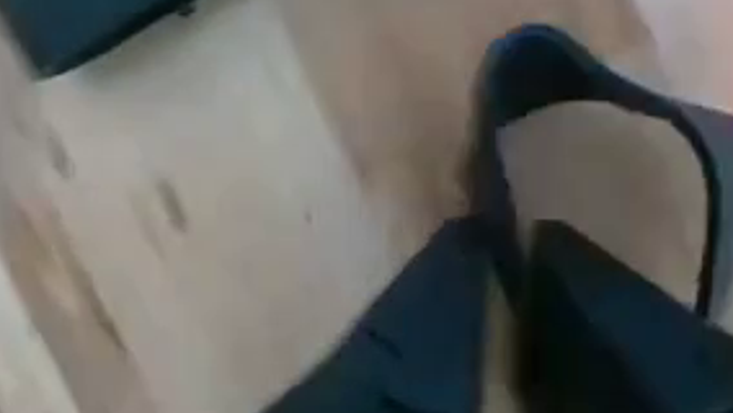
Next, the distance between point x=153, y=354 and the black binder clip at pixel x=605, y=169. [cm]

5.9

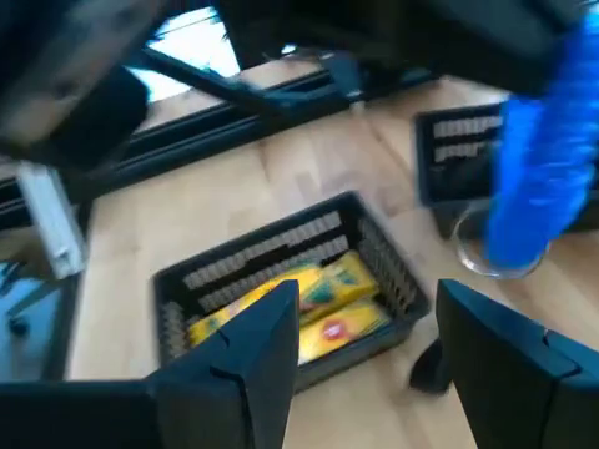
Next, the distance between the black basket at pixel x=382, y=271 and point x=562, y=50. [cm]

21.5

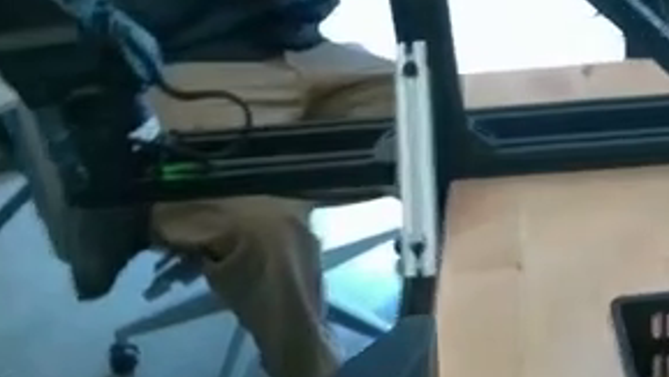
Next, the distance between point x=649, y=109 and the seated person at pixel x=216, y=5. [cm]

84.4

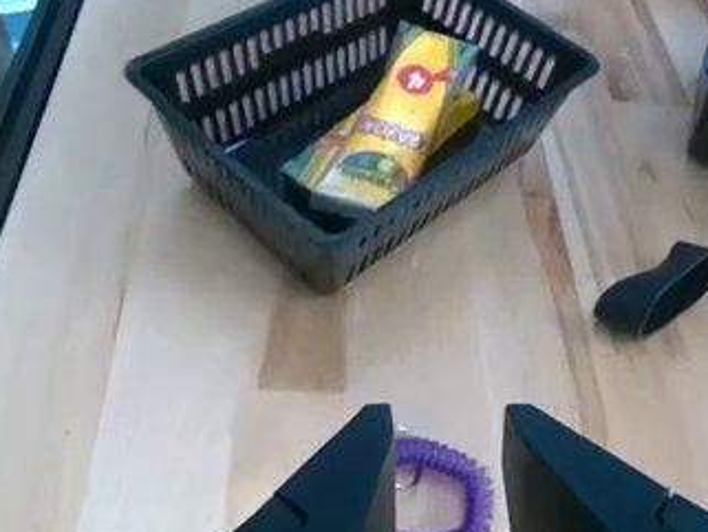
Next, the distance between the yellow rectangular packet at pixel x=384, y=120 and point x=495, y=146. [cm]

4.4

